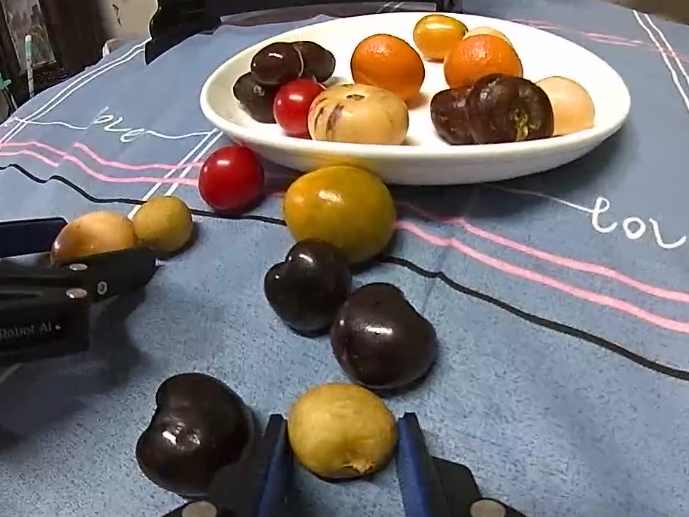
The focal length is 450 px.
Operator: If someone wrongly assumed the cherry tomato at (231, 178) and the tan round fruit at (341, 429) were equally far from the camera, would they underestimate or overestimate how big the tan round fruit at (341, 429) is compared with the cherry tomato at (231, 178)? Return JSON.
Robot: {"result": "overestimate"}
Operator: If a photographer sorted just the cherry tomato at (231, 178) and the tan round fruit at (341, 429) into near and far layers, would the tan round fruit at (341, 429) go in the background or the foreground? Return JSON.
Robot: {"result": "the foreground"}
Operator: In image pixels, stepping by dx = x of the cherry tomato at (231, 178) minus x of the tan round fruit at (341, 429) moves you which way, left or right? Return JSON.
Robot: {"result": "left"}
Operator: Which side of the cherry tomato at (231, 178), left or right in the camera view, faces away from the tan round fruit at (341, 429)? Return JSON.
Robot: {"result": "left"}
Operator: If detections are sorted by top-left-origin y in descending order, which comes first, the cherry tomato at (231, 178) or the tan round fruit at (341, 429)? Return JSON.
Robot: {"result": "the tan round fruit"}
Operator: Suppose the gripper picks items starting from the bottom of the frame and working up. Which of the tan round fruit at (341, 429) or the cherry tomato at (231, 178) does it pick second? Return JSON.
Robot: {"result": "the cherry tomato"}
